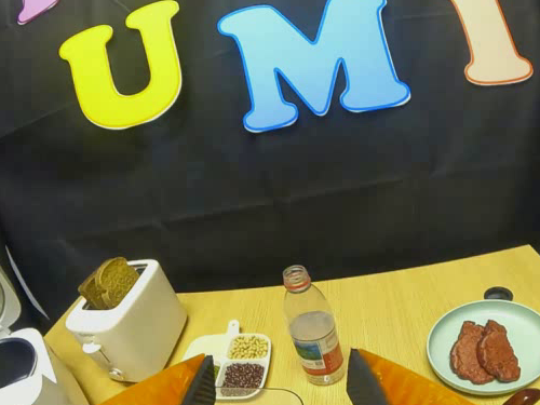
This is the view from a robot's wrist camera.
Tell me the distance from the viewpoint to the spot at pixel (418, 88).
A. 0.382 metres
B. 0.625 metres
B
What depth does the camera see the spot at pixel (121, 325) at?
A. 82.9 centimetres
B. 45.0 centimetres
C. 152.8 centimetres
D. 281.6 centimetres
B
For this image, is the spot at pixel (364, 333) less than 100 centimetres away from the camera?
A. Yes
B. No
A
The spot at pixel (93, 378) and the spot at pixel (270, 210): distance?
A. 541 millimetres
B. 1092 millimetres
A
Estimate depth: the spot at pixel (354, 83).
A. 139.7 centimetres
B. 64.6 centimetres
B
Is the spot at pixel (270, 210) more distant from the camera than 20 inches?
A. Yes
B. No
A
